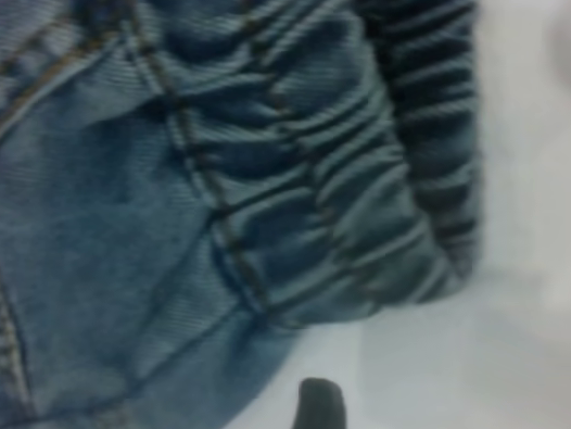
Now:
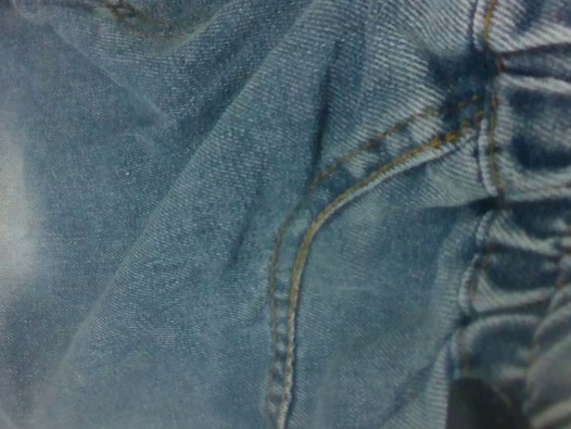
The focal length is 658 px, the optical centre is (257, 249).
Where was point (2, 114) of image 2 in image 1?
out of view
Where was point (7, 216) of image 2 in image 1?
out of view
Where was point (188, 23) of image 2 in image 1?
out of view
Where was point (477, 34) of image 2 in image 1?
out of view
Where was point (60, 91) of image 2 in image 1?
out of view
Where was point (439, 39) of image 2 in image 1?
out of view
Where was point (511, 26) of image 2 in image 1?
out of view
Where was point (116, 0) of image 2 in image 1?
out of view
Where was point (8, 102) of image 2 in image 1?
out of view
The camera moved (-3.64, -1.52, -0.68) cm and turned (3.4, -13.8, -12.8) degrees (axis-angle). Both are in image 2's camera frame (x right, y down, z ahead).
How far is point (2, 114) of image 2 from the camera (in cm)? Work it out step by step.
Match in image 1: out of view, so can't triangulate
Depth ≈ 24.7 cm
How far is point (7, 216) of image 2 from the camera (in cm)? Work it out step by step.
Match in image 1: out of view, so can't triangulate
Depth ≈ 25.1 cm
